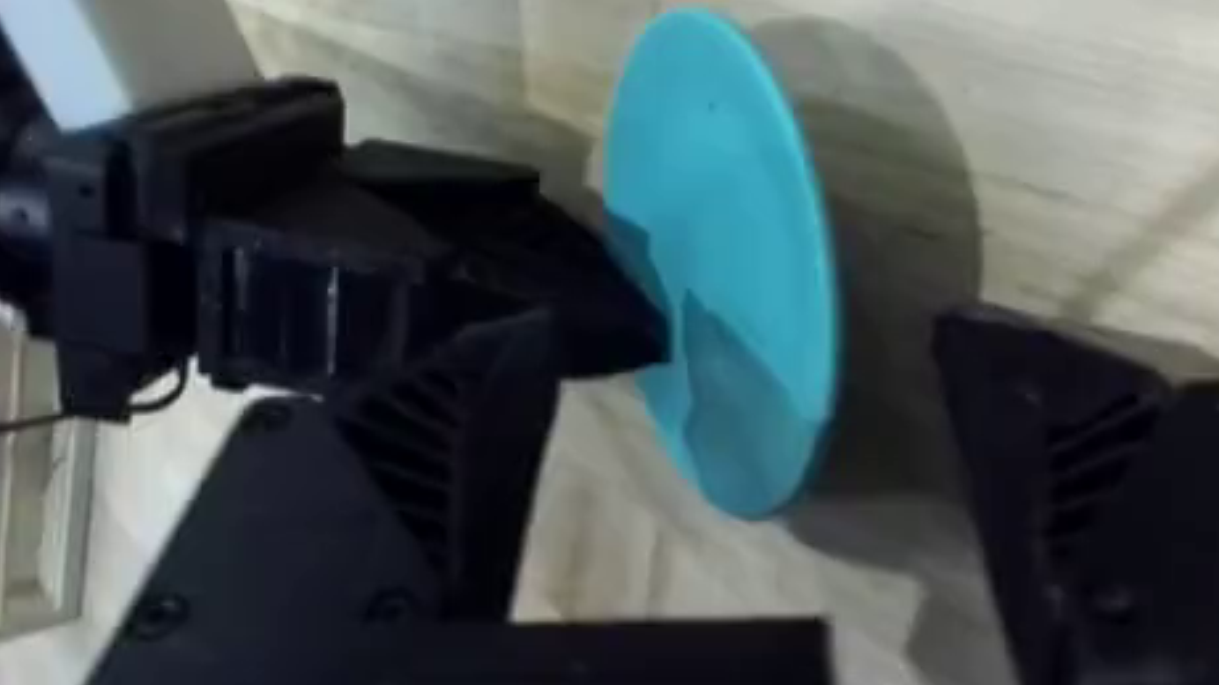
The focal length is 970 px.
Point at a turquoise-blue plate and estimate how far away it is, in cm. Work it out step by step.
Location: (715, 194)
Edges: (672, 12), (778, 508)
Size in pixels = sqrt((778 - 672)^2 + (508 - 12)^2) = 507 px
Physical size ≈ 11.1 cm
Depth = focal length * physical size / size in pixels = 970 * 11.1 / 507 = 21.2 cm
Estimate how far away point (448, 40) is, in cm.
32.4
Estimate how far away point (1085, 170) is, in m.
0.194
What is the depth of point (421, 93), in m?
0.334
